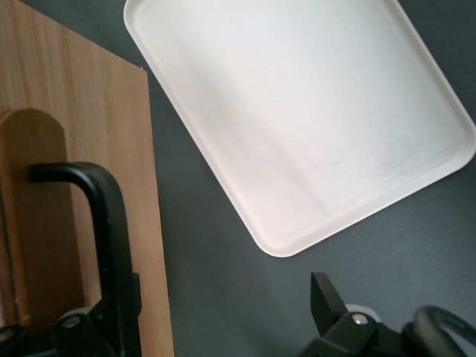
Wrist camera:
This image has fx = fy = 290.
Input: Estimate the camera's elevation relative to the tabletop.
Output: 35.4 cm
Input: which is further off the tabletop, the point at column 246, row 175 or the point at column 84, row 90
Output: The point at column 84, row 90
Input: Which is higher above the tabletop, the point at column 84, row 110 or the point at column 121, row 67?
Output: The point at column 84, row 110
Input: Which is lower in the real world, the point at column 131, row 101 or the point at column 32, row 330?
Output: The point at column 131, row 101
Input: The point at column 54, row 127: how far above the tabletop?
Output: 23.9 cm
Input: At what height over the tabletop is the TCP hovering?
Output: 21.1 cm
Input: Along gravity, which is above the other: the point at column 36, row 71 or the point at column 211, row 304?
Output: The point at column 36, row 71
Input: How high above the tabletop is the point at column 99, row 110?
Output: 19.3 cm
